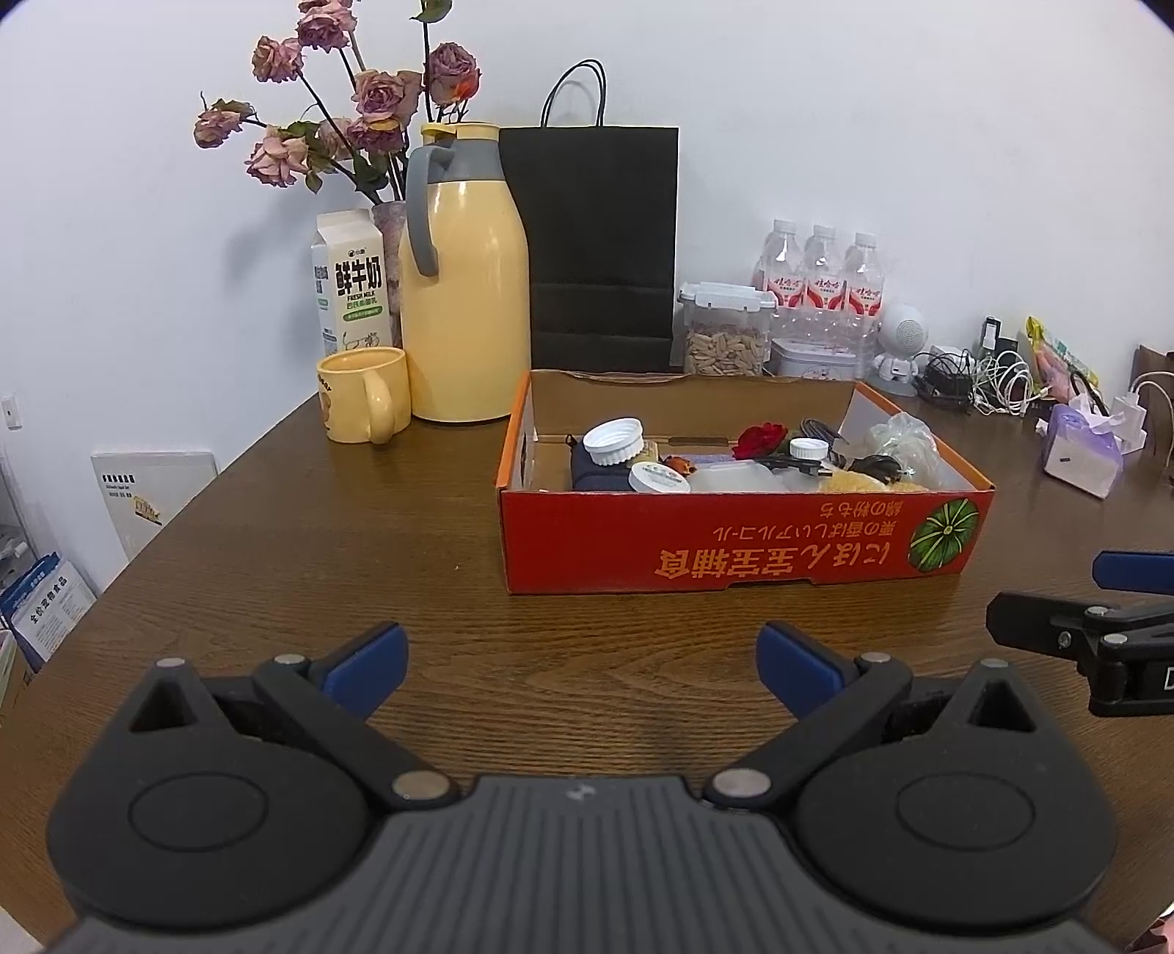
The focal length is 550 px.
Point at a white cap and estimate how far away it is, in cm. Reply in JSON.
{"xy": [613, 442], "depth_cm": 35.7}
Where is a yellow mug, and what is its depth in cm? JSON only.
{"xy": [365, 395], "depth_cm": 48.5}
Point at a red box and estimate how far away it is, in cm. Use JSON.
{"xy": [569, 541], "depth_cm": 29.8}
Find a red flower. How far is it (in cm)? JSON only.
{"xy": [756, 442], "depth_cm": 39.5}
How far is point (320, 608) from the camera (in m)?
0.302
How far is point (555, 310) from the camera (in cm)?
64.3
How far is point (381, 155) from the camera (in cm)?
53.1
